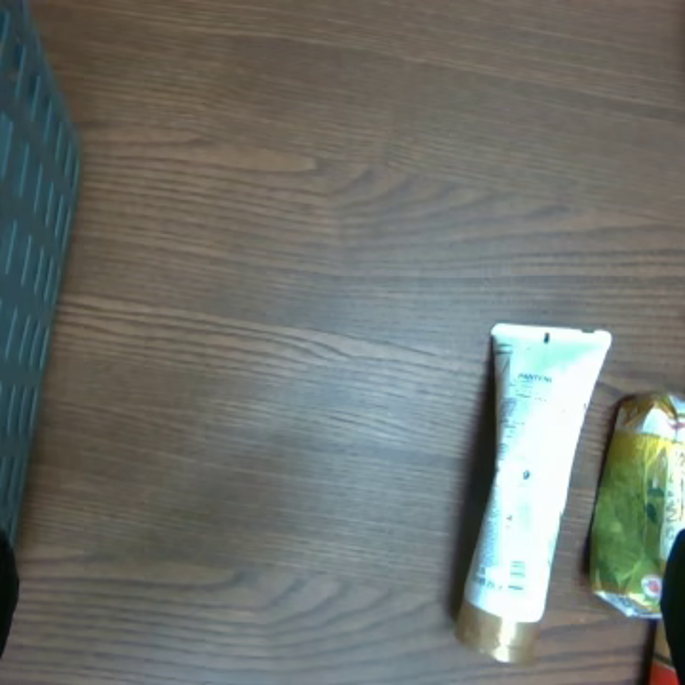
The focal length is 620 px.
Operator: Must the jaws be moved left so they line up with the tube at pixel column 545, row 358?
Robot: no
Operator: In the direction the gripper is pointing, how far off is the tube at pixel column 545, row 358?
Robot: 28 cm
